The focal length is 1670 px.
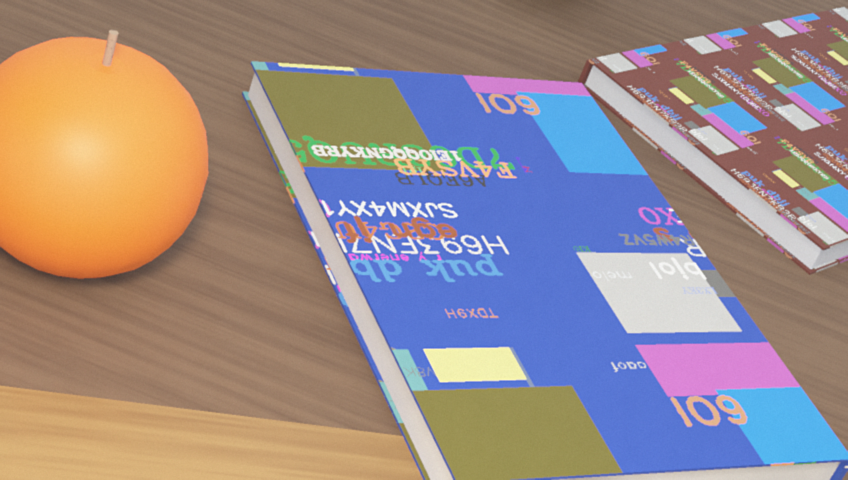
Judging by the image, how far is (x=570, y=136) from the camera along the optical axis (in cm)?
60.1

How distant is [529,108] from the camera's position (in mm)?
608

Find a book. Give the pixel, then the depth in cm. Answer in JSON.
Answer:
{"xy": [750, 123], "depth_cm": 65.7}

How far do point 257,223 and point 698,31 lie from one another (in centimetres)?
28.8

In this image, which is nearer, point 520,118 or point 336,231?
point 336,231

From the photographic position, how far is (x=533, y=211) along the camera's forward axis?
554mm

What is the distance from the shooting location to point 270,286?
19.83 inches

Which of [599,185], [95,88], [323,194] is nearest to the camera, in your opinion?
[95,88]

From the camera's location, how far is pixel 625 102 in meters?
0.652

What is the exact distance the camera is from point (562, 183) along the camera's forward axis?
0.573 meters

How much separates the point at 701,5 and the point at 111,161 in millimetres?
394

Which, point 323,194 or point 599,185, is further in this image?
point 599,185

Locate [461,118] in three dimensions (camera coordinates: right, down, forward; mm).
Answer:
(13, -43, 587)

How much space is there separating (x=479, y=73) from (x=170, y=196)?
22.1 cm

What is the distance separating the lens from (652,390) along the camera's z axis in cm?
49.6

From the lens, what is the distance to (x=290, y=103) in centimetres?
56.1

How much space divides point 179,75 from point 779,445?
9.45 inches

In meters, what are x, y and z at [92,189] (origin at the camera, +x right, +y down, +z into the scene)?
(-0.087, -0.013, 0.440)
